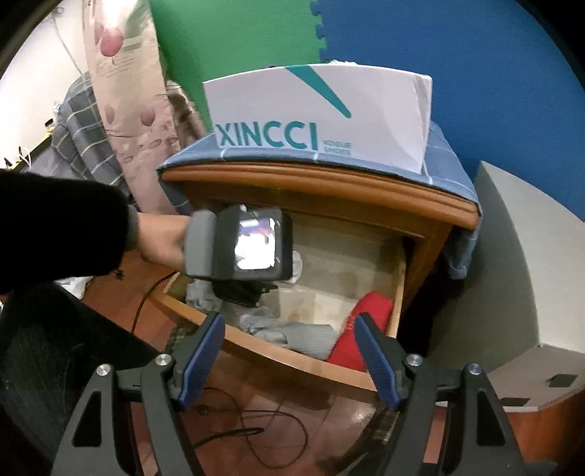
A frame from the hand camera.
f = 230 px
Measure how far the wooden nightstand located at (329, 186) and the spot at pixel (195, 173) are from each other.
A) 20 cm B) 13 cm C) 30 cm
A) 20 cm
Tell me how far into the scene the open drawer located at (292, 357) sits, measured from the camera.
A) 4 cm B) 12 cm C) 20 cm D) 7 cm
C) 20 cm
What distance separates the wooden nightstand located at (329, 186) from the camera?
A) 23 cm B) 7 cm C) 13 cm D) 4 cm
A) 23 cm
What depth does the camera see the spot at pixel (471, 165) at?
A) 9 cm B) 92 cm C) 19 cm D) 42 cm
D) 42 cm
